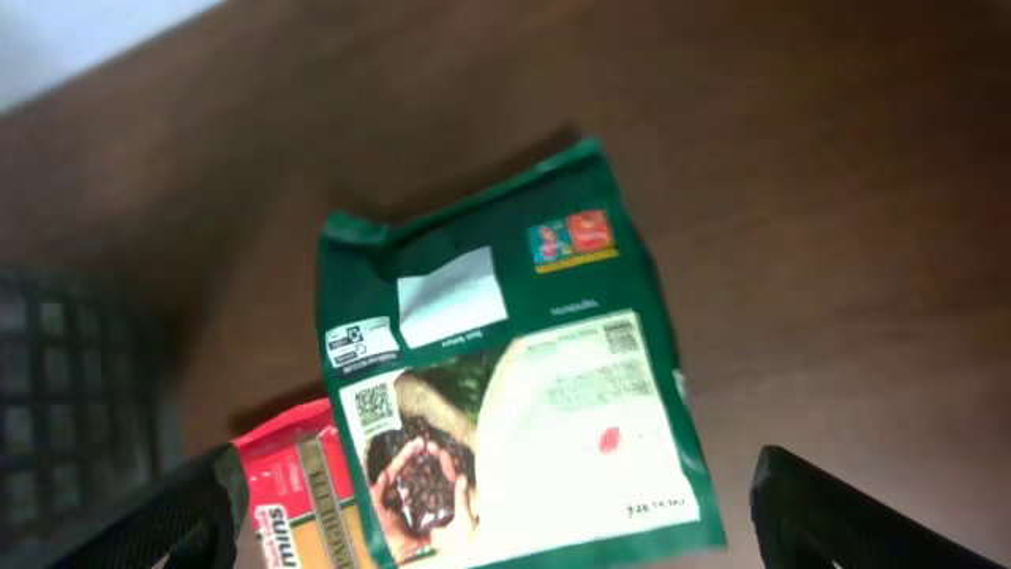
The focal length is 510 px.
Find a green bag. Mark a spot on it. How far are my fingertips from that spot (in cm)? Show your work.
Where the fingertips would meet: at (499, 471), depth ≈ 9.5 cm
Green bag: at (499, 354), depth ≈ 27.7 cm
Ahead = object depth − fingertip depth = 27.7 − 9.5 = 18.2 cm
Right of the fingertips ≈ 0.0 cm
Down from the fingertips ≈ 0.4 cm
Distance = √(ahead² + right² + down²) = √(18.2² + 0.0² + 0.4²) = 18.2 cm
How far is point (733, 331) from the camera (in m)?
0.310
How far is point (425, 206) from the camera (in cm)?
37.5
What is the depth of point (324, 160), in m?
0.404
